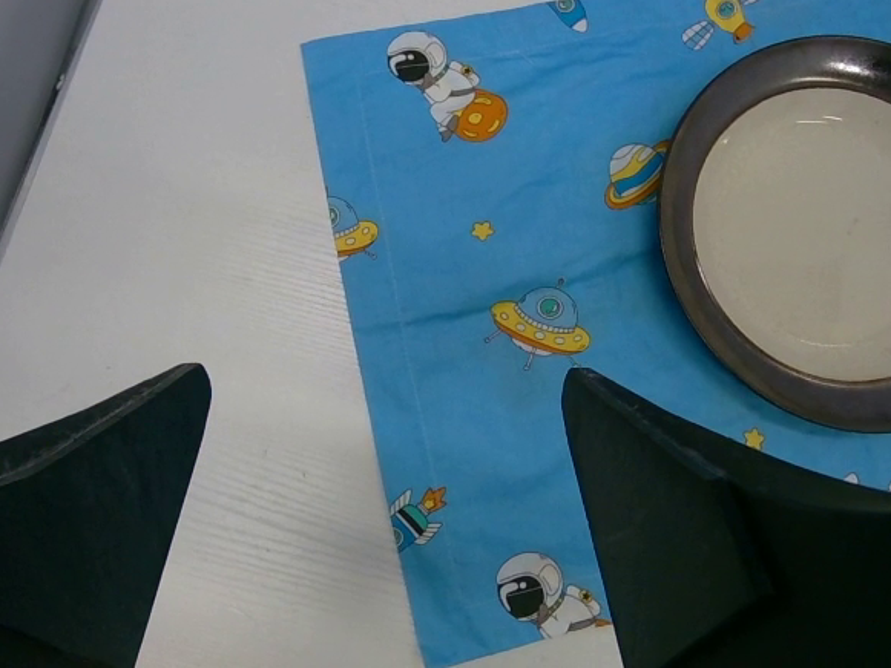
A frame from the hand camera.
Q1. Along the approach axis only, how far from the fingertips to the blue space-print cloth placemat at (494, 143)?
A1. 21.8 cm

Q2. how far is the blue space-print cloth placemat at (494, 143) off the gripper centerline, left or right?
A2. 5.7 cm right

